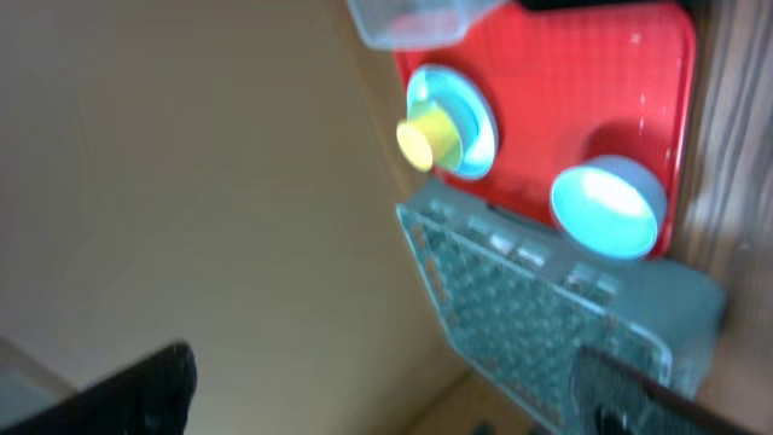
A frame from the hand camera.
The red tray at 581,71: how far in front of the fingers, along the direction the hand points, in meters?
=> approximately 0.356 m
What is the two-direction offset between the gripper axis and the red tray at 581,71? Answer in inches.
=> right by 8.0 in and up by 1.6 in
